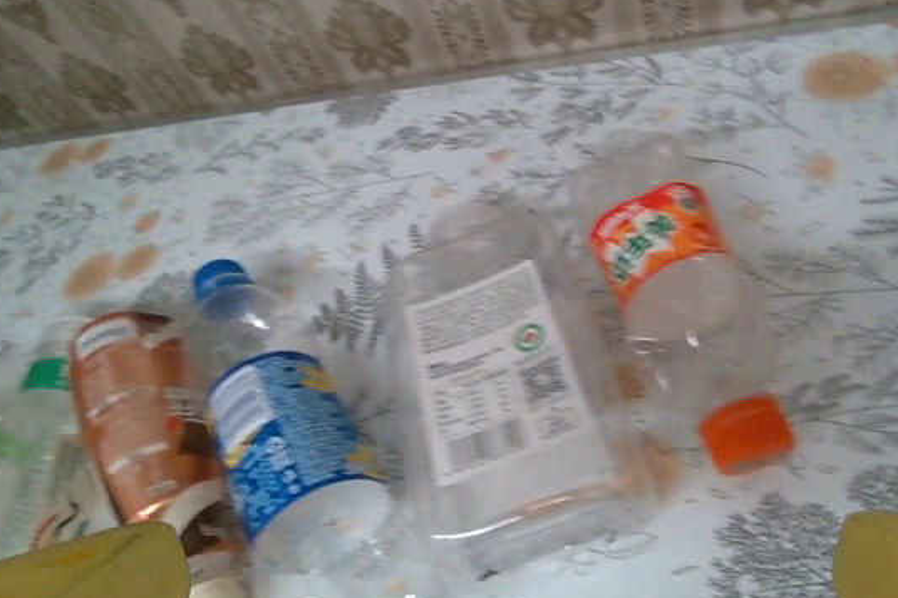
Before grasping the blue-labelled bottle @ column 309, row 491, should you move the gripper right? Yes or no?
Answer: No
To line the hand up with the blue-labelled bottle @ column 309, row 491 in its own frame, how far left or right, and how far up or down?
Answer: Left by 7.2 cm, then down by 9.5 cm
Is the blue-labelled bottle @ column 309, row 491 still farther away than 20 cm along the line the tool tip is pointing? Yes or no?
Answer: No
